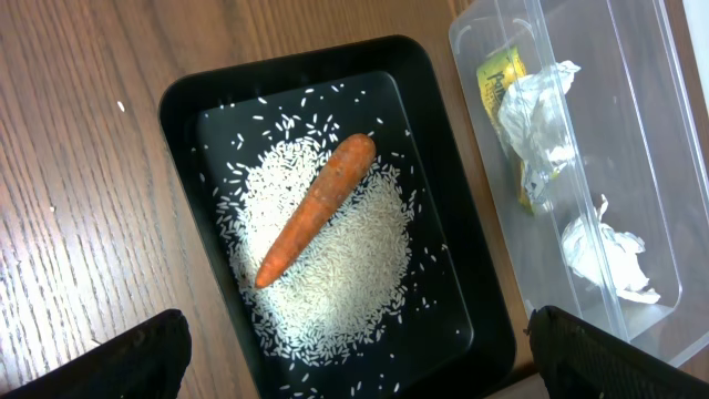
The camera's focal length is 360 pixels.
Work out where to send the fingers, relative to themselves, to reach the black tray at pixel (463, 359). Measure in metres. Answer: Shift 0.090 metres right, 0.181 metres down and 0.142 metres forward.
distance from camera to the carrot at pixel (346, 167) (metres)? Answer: That's 0.251 metres.
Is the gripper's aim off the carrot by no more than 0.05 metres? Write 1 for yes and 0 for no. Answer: 1
